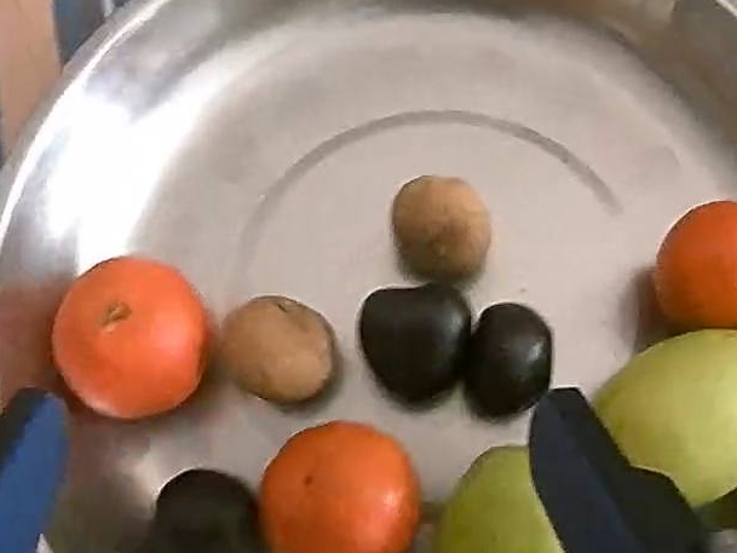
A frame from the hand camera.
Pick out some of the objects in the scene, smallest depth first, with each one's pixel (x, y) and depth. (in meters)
black plum: [508, 361], 0.166 m
black plum: [413, 340], 0.173 m

